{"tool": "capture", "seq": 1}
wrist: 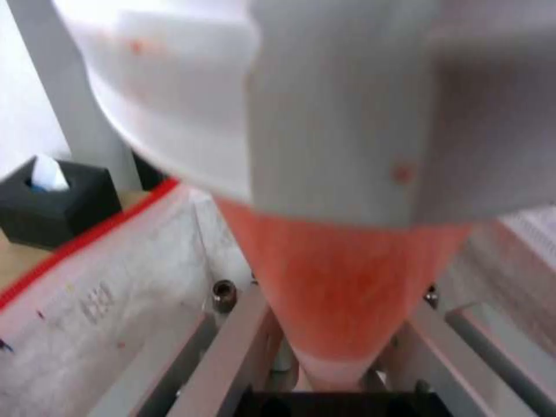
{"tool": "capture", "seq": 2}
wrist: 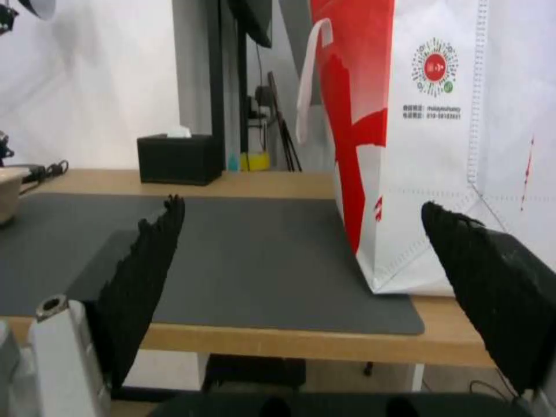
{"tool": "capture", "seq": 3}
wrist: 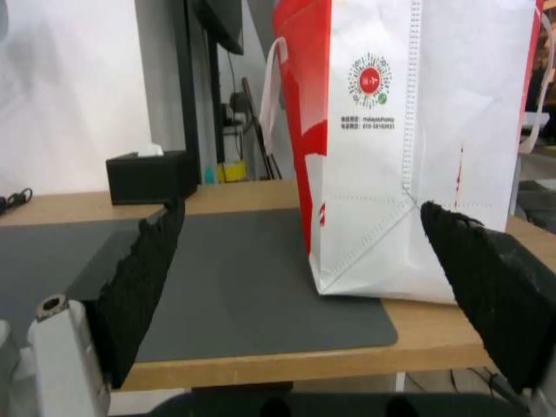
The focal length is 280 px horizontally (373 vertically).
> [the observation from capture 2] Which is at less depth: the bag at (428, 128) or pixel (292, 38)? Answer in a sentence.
Out of the bag at (428, 128) and pixel (292, 38), closest to the camera is the bag at (428, 128).
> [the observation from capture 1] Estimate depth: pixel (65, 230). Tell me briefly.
The distance between the lens and pixel (65, 230) is 505 millimeters.
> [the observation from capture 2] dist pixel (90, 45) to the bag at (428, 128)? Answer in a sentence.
Measured point to point, pixel (90, 45) and the bag at (428, 128) are 985 millimeters apart.
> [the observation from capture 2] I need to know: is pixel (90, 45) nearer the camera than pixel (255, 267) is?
no
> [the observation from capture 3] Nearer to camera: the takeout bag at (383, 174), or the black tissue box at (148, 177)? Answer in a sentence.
Measured from the camera, the closer of the takeout bag at (383, 174) and the black tissue box at (148, 177) is the takeout bag.
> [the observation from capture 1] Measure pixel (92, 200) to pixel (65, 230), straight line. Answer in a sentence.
The direct distance between pixel (92, 200) and pixel (65, 230) works out to 66 millimeters.
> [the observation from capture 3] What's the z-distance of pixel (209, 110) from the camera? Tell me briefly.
Along the camera's viewing axis, pixel (209, 110) is 1378 millimeters out.
